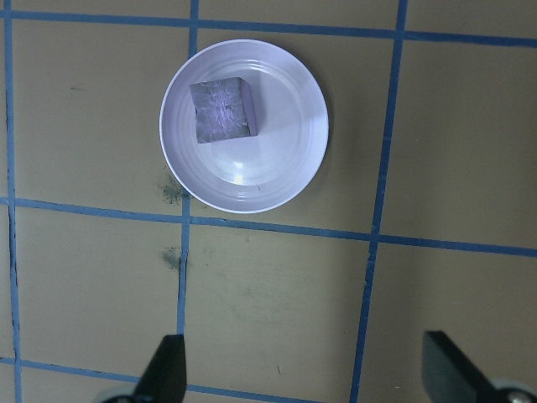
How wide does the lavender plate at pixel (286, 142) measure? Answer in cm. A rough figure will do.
approx. 20cm

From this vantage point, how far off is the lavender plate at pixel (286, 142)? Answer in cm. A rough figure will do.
approx. 47cm

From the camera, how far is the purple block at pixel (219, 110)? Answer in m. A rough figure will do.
approx. 0.41m

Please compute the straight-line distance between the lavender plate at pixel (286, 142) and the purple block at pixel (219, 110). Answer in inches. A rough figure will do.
approx. 4in

